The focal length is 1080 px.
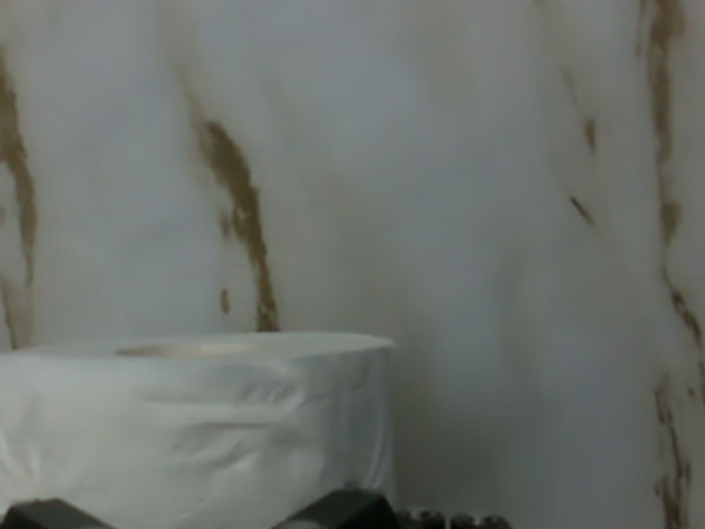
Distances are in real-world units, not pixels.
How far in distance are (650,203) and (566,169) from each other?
0.029 m

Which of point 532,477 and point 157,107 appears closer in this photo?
point 157,107

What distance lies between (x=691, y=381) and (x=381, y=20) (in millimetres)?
153

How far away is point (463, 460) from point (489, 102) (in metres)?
0.116

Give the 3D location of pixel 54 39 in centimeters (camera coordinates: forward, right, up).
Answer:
(33.7, -9.5, 7.2)

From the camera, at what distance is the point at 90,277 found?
0.347 m

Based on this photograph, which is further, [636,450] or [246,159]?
[636,450]

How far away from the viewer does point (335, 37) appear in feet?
1.136

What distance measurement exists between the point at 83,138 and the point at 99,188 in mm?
17

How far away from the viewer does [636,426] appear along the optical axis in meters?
0.369

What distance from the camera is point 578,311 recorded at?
1.192ft

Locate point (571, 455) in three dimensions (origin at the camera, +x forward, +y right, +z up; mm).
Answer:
(368, 70, -62)

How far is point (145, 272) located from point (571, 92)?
0.148m

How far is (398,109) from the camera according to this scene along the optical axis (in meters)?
0.351

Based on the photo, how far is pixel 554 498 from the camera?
36.9 cm

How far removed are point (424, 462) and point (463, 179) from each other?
93 mm

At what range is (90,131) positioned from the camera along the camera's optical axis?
0.341 m

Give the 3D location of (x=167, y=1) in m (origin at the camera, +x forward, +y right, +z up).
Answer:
(0.340, -0.059, 0.084)

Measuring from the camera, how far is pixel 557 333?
0.363 m

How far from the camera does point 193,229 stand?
0.348 m
